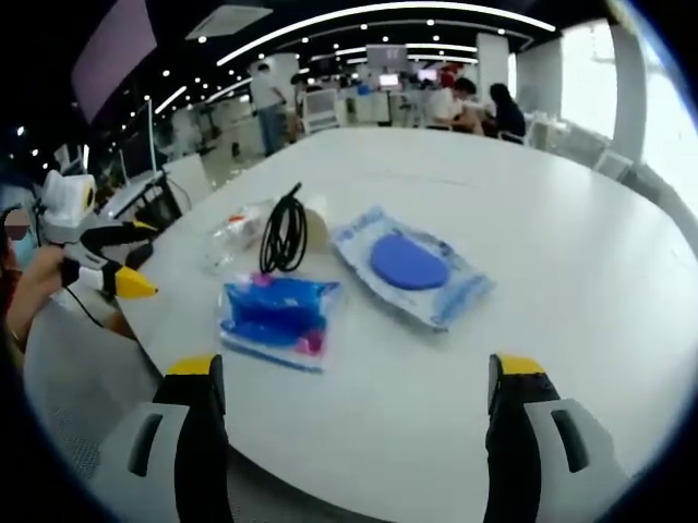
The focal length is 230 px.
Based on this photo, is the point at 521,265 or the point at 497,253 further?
the point at 497,253

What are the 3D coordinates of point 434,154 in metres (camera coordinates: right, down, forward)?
(0.245, -0.313, 0.623)

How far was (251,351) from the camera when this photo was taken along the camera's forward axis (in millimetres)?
216

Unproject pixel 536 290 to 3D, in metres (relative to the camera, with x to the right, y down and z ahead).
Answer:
(0.232, 0.042, 0.225)

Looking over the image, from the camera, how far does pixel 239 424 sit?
153 millimetres

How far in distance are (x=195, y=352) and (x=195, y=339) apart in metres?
0.020

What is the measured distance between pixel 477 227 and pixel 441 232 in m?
0.067

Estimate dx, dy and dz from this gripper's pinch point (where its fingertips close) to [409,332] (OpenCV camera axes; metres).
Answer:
(0.044, 0.020, 0.089)

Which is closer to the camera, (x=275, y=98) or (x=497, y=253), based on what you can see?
(x=497, y=253)

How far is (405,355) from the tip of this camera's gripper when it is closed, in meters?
0.088

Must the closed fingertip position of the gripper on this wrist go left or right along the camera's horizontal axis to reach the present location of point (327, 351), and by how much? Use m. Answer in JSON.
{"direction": "left", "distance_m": 0.037}

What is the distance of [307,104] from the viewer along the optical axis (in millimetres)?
2310

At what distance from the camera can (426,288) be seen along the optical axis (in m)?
0.245

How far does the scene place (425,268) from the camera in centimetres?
26.5

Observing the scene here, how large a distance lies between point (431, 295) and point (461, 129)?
7.602 ft

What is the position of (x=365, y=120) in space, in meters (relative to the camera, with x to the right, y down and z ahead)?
(0.236, -2.655, 3.920)

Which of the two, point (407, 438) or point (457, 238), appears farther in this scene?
point (457, 238)

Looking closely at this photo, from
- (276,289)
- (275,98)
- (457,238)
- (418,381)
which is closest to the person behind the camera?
(418,381)

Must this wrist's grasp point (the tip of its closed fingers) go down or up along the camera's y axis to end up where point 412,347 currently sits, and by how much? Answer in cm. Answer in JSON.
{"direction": "down", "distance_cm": 3.1}

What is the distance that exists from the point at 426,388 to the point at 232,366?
0.637 feet

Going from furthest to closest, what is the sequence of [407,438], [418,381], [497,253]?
1. [497,253]
2. [418,381]
3. [407,438]

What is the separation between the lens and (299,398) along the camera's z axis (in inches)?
6.93

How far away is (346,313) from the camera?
0.803ft

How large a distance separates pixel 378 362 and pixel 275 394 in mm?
103

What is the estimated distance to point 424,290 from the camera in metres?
0.246

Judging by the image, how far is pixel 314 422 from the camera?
15.8 cm

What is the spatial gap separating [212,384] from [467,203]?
0.447 m
